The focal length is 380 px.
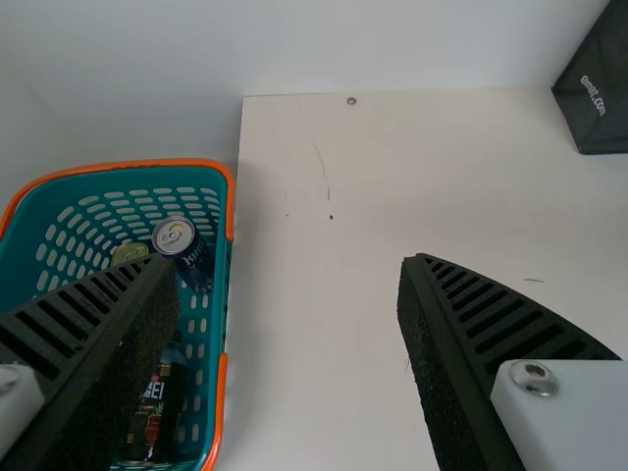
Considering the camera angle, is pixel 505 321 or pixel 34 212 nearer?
pixel 505 321

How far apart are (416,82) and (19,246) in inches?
22.69

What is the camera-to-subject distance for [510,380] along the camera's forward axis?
6.5 centimetres

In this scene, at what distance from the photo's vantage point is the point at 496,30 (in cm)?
51.1

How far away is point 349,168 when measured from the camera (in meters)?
0.533

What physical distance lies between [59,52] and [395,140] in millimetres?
486

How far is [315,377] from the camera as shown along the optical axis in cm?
41.4

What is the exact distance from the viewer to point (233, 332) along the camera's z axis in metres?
0.439

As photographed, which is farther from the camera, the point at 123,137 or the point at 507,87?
the point at 123,137

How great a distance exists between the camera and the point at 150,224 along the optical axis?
0.597 metres

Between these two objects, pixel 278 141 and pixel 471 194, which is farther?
pixel 278 141

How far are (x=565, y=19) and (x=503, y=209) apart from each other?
0.265m

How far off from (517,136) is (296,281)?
380 millimetres

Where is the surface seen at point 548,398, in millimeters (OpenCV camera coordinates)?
(38, 27, 61)

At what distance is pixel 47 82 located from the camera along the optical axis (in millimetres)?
567

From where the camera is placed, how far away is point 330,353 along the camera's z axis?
424 mm

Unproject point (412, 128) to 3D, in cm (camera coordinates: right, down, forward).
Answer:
(14.5, -14.9, 56.1)

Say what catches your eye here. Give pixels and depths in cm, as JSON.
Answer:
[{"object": "coffee bottle", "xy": [154, 408], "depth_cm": 46.9}, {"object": "can", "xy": [187, 245], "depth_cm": 47.6}]
